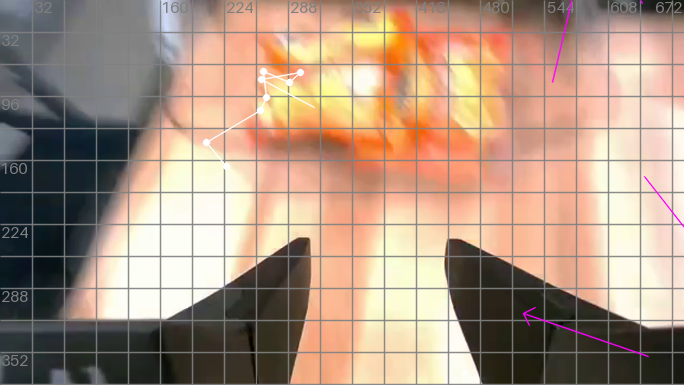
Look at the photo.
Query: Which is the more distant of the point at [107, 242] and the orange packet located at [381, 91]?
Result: The point at [107, 242].
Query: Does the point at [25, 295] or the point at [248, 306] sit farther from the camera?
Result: The point at [25, 295].
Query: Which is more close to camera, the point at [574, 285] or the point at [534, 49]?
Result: The point at [574, 285].
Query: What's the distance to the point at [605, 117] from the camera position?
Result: 28.6 centimetres.
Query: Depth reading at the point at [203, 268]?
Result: 27.4 centimetres.
